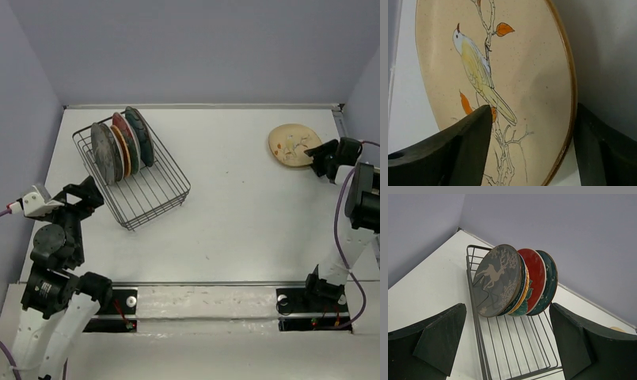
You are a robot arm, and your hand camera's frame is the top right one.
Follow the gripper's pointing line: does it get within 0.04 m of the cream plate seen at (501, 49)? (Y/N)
Y

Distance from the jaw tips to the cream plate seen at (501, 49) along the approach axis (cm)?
4.5

